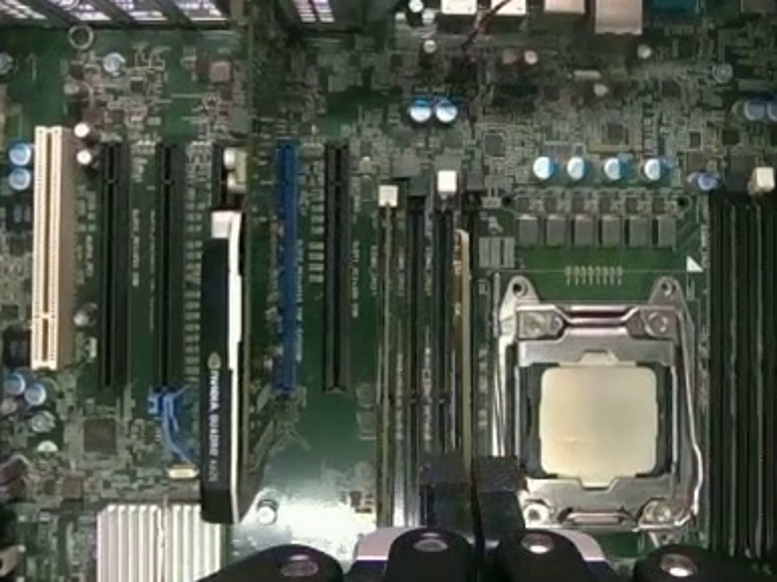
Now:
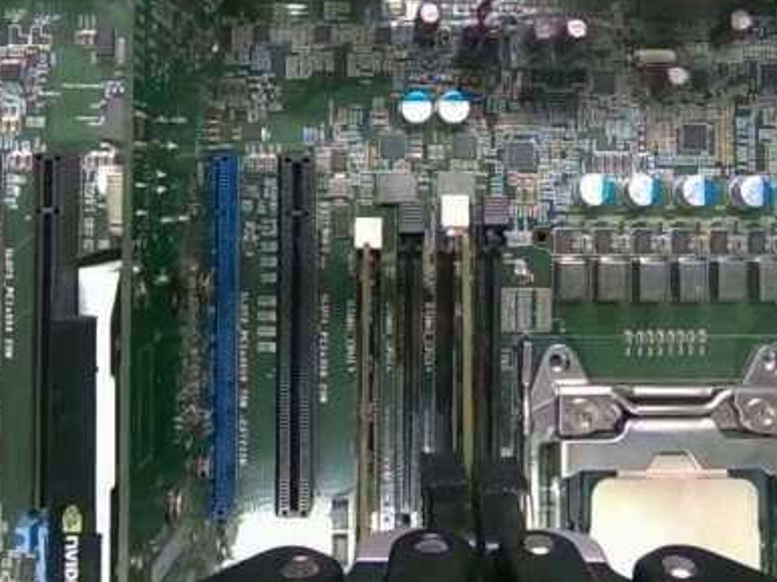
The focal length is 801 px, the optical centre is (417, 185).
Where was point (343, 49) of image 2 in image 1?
[368, 70]
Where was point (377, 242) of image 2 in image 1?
[394, 203]
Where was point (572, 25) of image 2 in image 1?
[527, 55]
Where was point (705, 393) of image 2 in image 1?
[621, 309]
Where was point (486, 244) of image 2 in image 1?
[468, 205]
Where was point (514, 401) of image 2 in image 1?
[488, 316]
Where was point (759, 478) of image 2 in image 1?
[658, 368]
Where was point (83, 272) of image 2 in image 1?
[215, 214]
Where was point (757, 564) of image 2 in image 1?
[656, 427]
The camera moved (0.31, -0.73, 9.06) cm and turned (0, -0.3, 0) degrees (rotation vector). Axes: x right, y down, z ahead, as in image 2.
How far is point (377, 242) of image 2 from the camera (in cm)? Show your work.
In image 1: (394, 203)
Lens distortion: small
Without the rotation = (394, 203) rotated by (0, 0.3, 0) degrees = (398, 203)
Disparity in y = 203 - 242 = -39 px
Pixels from centre = 203 - 185 = 18 px
Depth = (focal length * move down - pixels from centre * move ahead) / disparity = (801 * (-0.73) - 18 * 9.06) / (-39) = (-584.73 - 163.08) / (-39) = -747.81 / (-39) = 19.2 cm
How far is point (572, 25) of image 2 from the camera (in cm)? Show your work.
In image 1: (527, 55)
Lens distortion: small
Without the rotation = (527, 55) rotated by (0, 0.3, 0) degrees = (531, 55)
Disparity in x = 531 - 572 = -41 px
Pixels from centre = 531 - 417 = 114 px
Depth = (focal length * move right - pixels from centre * move ahead) / disparity = (801 * 0.31 - 114 * 9.06) / (-41) = (248.31 - 1032.84) / (-41) = -784.53 / (-41) = 19.1 cm
